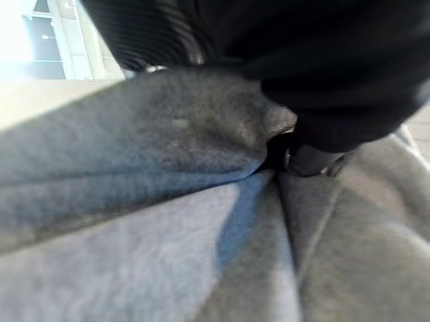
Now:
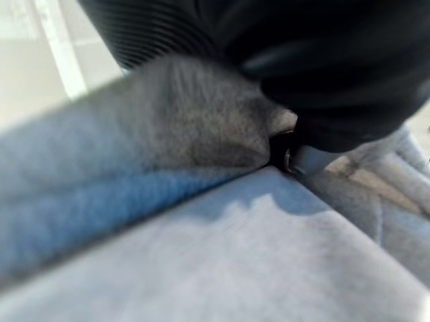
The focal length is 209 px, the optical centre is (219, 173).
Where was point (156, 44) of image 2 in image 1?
on the gripper
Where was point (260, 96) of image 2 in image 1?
on the gripper
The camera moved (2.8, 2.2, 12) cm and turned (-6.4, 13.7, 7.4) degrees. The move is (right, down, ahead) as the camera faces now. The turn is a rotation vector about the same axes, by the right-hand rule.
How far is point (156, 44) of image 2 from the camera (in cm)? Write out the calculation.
Same point in image 1: it moves with the camera, so can't triangulate
Estimated depth ≈ 6.0 cm
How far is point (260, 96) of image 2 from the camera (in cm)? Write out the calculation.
Same point in image 1: it moves with the camera, so can't triangulate
Estimated depth ≈ 7.0 cm
